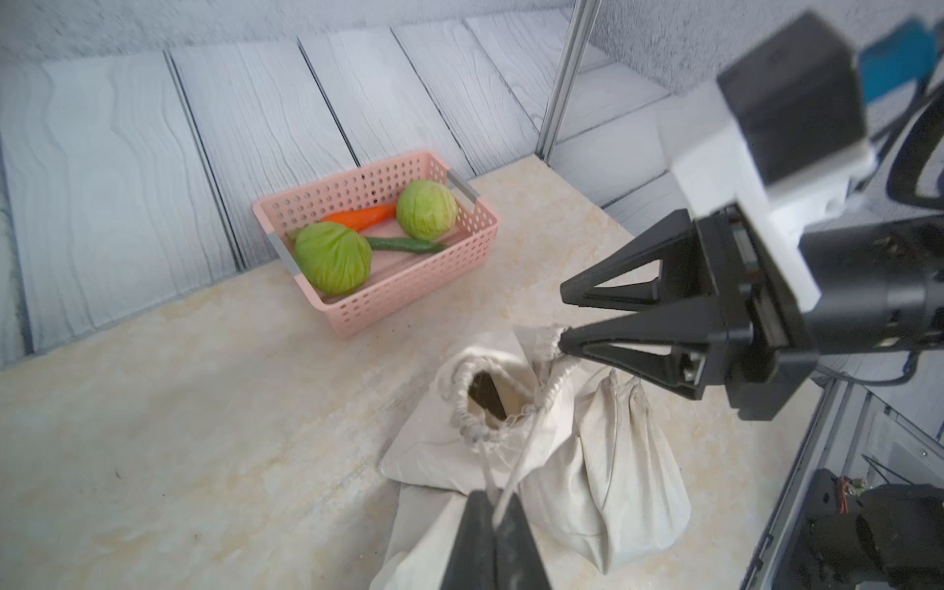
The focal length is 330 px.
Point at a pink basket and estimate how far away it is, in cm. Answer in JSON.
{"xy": [408, 275], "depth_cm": 43.5}
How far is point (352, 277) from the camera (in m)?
0.438
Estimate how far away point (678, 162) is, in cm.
9.9
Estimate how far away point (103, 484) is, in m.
0.321
